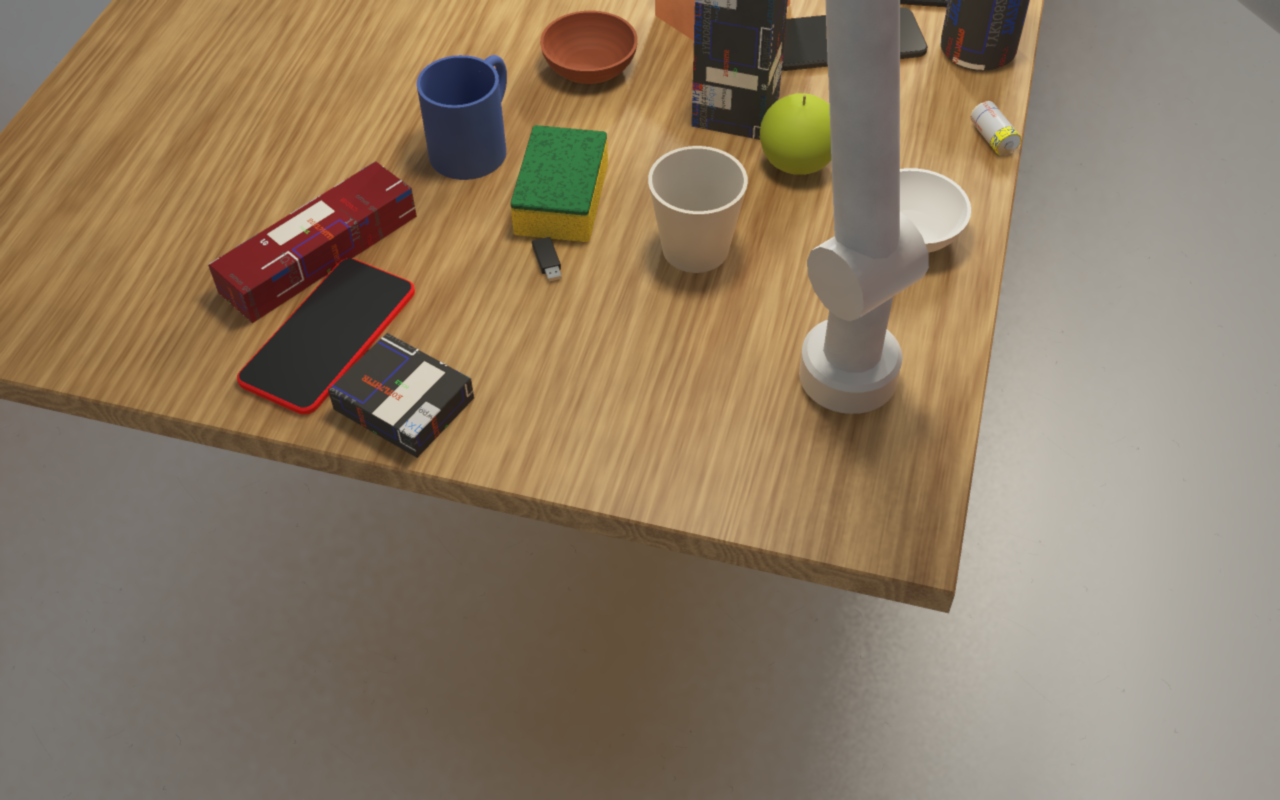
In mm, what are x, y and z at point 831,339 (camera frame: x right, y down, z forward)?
(149, -47, 1074)

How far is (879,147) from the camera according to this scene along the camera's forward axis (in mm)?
930

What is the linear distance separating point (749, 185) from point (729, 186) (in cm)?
8.7

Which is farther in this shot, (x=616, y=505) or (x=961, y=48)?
(x=961, y=48)

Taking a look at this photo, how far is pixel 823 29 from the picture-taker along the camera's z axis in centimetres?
140.2

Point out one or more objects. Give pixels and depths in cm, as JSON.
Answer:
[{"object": "cup", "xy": [697, 190], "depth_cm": 121.0}, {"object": "bowl", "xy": [589, 46], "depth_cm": 139.3}]

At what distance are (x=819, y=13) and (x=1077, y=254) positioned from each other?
32.08 inches

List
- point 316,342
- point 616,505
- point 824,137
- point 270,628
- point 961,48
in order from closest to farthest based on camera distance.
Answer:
1. point 616,505
2. point 316,342
3. point 824,137
4. point 961,48
5. point 270,628

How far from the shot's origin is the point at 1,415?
6.226 ft

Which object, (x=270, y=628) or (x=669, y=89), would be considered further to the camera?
(x=270, y=628)

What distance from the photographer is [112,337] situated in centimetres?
116.3

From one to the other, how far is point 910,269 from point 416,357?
1.300ft

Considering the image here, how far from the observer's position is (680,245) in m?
1.174

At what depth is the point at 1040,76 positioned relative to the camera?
2332 millimetres

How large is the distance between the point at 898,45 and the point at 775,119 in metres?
0.348

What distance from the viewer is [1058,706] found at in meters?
1.615

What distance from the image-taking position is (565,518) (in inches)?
41.91

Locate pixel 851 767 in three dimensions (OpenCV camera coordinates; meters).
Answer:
(0.241, 0.419, 1.571)
